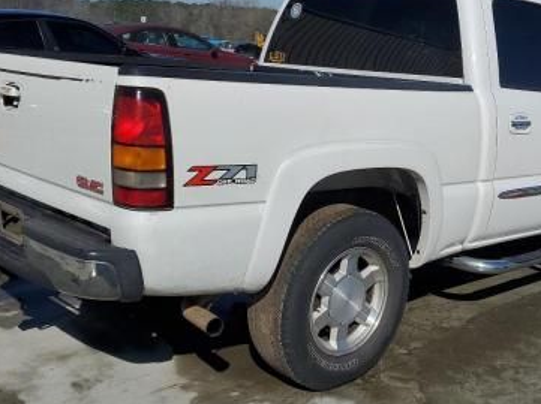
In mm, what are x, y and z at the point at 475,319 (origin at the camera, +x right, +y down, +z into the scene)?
(1278, 734, 4728)

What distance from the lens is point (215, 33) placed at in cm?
5546

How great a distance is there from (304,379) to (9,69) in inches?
75.7

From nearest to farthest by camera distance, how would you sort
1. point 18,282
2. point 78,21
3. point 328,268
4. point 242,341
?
point 328,268, point 242,341, point 18,282, point 78,21

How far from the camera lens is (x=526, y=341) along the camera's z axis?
4.40 metres

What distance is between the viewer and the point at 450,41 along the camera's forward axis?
13.8 ft

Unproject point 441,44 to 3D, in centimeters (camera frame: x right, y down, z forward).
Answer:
(97, -90, 424)

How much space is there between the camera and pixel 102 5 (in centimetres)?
4910

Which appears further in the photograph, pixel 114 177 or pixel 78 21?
pixel 78 21

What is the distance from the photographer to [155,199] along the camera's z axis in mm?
2870

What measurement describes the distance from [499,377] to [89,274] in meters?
2.19

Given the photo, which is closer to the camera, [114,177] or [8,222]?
[114,177]

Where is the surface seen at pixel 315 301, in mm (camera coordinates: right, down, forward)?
(213, 463, 3618)

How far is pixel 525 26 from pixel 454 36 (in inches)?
23.8

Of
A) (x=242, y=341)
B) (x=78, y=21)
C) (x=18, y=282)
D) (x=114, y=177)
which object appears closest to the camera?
(x=114, y=177)

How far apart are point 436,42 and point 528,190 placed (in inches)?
40.1

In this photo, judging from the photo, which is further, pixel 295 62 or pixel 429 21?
pixel 295 62

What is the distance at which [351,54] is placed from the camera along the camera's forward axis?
4771 mm

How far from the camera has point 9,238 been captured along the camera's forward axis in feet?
11.7

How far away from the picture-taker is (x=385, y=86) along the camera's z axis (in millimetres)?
3504

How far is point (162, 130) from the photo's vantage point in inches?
110

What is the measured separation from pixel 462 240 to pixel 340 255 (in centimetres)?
95

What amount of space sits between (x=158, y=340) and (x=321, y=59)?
2038 millimetres
